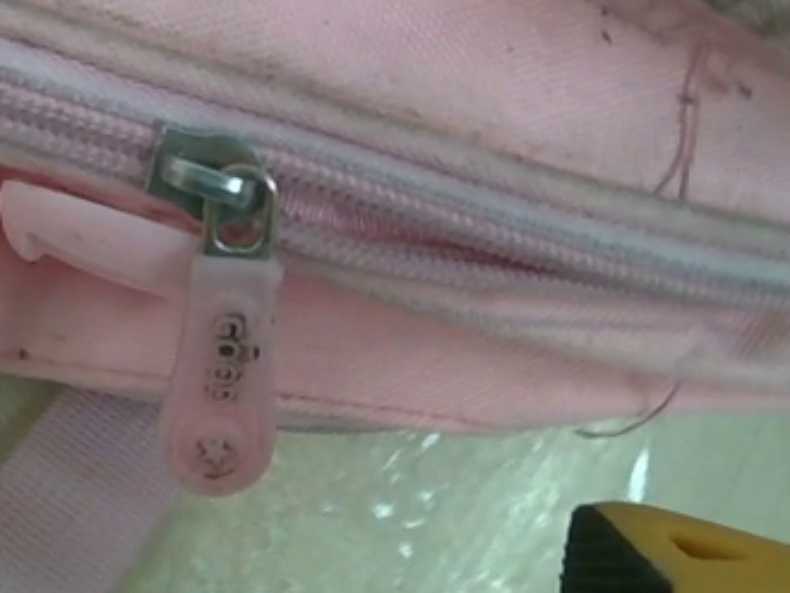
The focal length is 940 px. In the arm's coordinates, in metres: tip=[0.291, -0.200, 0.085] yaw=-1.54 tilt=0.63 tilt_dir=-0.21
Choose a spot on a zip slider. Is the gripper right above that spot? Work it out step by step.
Zip slider: pixel (219, 399)
Going straight down, the gripper lands at: (246, 521)
Offset right in the picture ≈ -0.004 m
Offset up in the picture ≈ 0.014 m
Picture right, in the arm's axes = (cos(yaw), sin(yaw)) = (cos(-1.54), sin(-1.54)) = (0.031, -1.000)
Picture up, in the arm's axes = (-sin(yaw), cos(yaw)) = (1.000, 0.031)
Move = offset right * picture right + offset up * picture up = -0.004 * (0.031, -1.000) + 0.014 * (1.000, 0.031) = (0.014, 0.004) m
Target = tip + move = (0.291, -0.200) + (0.014, 0.004) = (0.305, -0.196) m
Distance to move = sqrt(0.014^2 + 0.004^2) = 0.015 m
Lined up (within 0.02 m)? 0.015 < 0.02, so yes
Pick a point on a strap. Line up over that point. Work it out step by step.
Strap: pixel (70, 512)
Going straight down, the gripper lands at: (246, 521)
Offset right in the picture ≈ -0.021 m
Offset up in the picture ≈ -0.006 m
Picture right, in the arm's axes = (cos(yaw), sin(yaw)) = (cos(-1.54), sin(-1.54)) = (0.031, -1.000)
Picture up, in the arm's axes = (-sin(yaw), cos(yaw)) = (1.000, 0.031)
Move = offset right * picture right + offset up * picture up = -0.021 * (0.031, -1.000) + (-0.006) * (1.000, 0.031) = (-0.007, 0.021) m
Target = tip + move = (0.291, -0.200) + (-0.007, 0.021) = (0.284, -0.179) m
Distance to move = sqrt((-0.007)^2 + 0.021^2) = 0.022 m
Lined up already (within 0.02 m)? 0.022 >= 0.02, so no
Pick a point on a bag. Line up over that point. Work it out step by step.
Bag: pixel (524, 20)
Going straight down, the gripper lands at: (246, 521)
Offset right in the picture ≈ 0.030 m
Offset up in the picture ≈ 0.058 m
Picture right, in the arm's axes = (cos(yaw), sin(yaw)) = (cos(-1.54), sin(-1.54)) = (0.031, -1.000)
Picture up, in the arm's axes = (-sin(yaw), cos(yaw)) = (1.000, 0.031)
Move = offset right * picture right + offset up * picture up = 0.030 * (0.031, -1.000) + 0.058 * (1.000, 0.031) = (0.059, -0.028) m
Target = tip + move = (0.291, -0.200) + (0.059, -0.028) = (0.350, -0.228) m
Distance to move = sqrt(0.059^2 + (-0.028)^2) = 0.065 m
Lined up already (within 0.02 m)? 0.065 >= 0.02, so no
